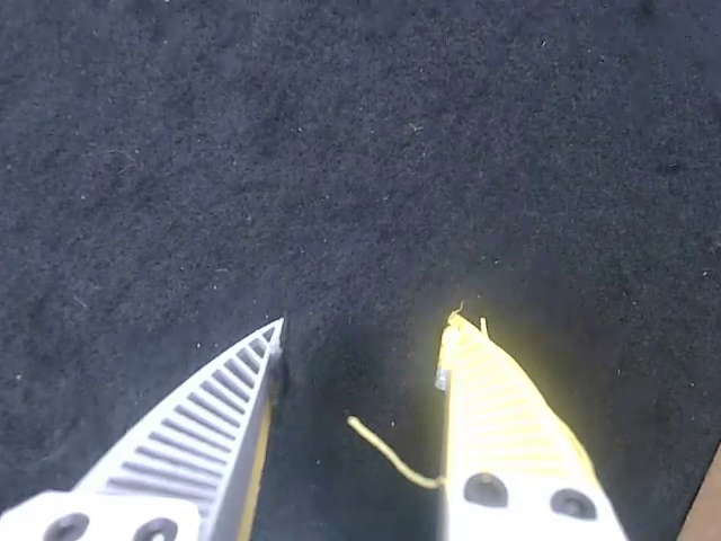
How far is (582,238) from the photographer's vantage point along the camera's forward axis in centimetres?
16.8

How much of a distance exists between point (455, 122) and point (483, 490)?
0.405 feet

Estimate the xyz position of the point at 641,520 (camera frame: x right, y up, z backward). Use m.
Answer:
(0.088, -0.076, -0.153)

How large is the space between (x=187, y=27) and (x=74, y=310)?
9.6 cm

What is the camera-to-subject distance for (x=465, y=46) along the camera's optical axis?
0.177 metres

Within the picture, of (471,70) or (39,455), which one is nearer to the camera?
(39,455)

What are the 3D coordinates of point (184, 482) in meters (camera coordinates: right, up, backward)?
(-0.025, -0.034, -0.079)

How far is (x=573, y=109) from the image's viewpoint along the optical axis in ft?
0.581

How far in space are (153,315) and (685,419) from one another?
6.52 inches

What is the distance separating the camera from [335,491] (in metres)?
0.144

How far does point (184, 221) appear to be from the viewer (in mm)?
155

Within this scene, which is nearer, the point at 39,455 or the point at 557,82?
the point at 39,455

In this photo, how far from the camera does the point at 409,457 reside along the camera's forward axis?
0.148m

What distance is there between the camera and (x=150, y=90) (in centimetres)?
16.2

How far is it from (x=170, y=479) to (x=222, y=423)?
0.015 m

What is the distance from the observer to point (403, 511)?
5.72 inches

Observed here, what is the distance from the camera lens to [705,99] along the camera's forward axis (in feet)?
0.605

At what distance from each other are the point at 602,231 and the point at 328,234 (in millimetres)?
90

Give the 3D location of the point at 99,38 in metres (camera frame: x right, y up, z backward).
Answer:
(-0.079, 0.072, -0.164)
